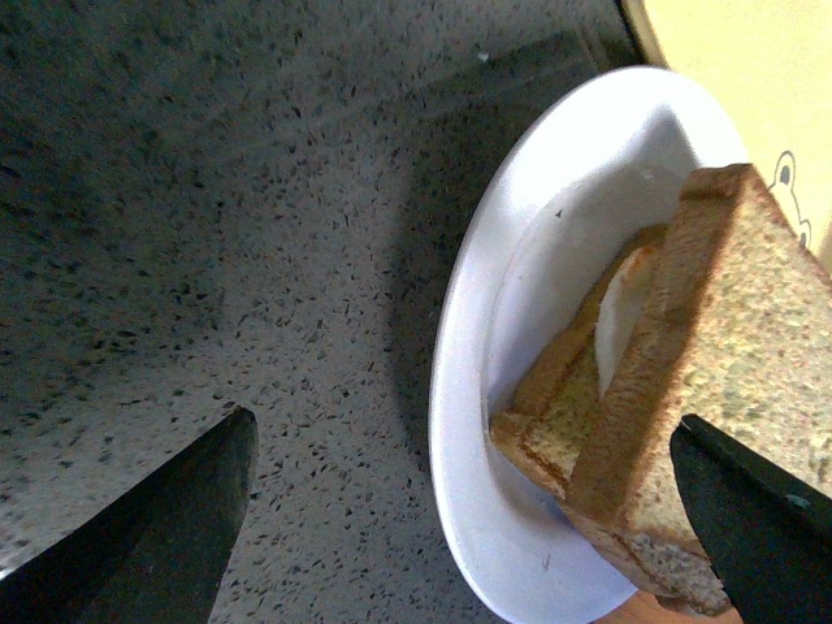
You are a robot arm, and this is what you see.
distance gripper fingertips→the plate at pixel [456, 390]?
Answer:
About 39 millimetres.
